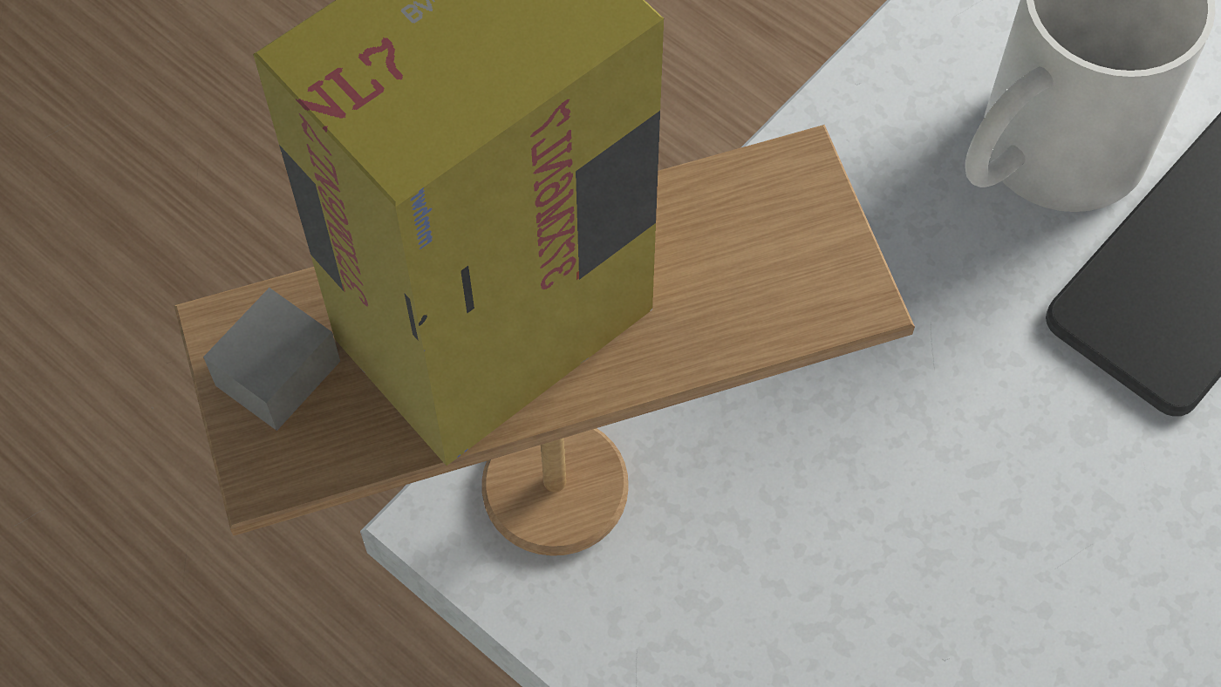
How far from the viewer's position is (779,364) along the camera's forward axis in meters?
0.671

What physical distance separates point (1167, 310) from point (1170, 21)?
128 millimetres

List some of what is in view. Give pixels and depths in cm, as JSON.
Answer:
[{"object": "mug", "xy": [1082, 105], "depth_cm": 81.2}, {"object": "block", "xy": [272, 358], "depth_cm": 64.7}]

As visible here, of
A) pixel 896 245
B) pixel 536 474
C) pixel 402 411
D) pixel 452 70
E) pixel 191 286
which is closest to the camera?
pixel 452 70

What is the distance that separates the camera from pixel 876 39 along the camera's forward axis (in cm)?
92.9

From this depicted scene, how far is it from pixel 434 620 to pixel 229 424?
3.417 ft

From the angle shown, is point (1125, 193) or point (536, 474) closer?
point (536, 474)

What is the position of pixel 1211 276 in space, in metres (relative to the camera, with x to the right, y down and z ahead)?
(0.270, -0.030, 0.860)

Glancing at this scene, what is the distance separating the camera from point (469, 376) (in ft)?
2.005

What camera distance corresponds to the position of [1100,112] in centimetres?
81.2

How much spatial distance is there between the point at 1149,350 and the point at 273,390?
40.4 centimetres

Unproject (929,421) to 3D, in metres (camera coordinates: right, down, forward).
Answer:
(0.139, 0.034, 0.838)

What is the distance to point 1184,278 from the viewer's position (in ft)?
2.822

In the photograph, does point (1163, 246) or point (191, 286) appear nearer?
point (1163, 246)

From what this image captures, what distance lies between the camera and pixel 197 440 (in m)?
1.757

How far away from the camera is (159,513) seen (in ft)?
5.659

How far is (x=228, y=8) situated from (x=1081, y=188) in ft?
4.247

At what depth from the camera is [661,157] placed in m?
1.894
